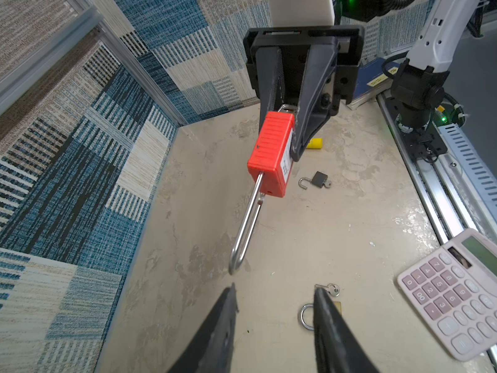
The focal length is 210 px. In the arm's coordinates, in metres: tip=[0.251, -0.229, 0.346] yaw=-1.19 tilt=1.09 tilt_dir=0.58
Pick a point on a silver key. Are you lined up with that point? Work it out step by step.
Silver key: pixel (333, 288)
Going straight down, the gripper lands at: (342, 321)
Offset right in the picture ≈ -0.007 m
Offset up in the picture ≈ 0.049 m
Picture right, in the arm's axes = (cos(yaw), sin(yaw)) = (cos(-1.19), sin(-1.19)) = (0.372, -0.928)
Picture up, in the arm's axes = (-sin(yaw), cos(yaw)) = (0.928, 0.372)
Move = offset right × picture right + offset up × picture up = -0.007 × (0.372, -0.928) + 0.049 × (0.928, 0.372) = (0.043, 0.025) m
New position = tip + move = (0.251, -0.229) + (0.043, 0.025) = (0.294, -0.204) m
Length of the move = √(0.043² + 0.025²) = 0.050 m
Lined up (within 0.02 m)? 0.050 ≥ 0.02, so no
